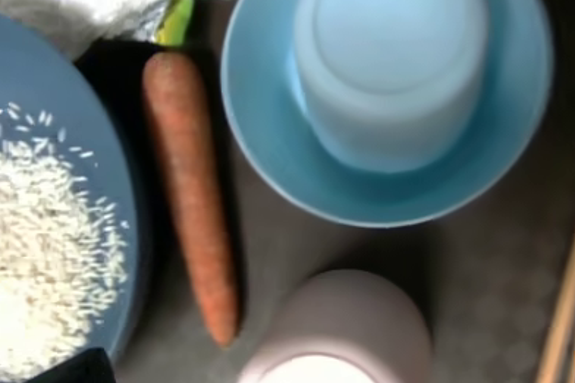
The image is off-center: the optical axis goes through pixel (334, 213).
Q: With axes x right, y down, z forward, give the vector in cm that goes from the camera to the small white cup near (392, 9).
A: (1.6, -5.8, 13.5)
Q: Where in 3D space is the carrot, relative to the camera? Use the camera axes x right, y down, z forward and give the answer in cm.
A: (-6.9, -5.3, 20.5)
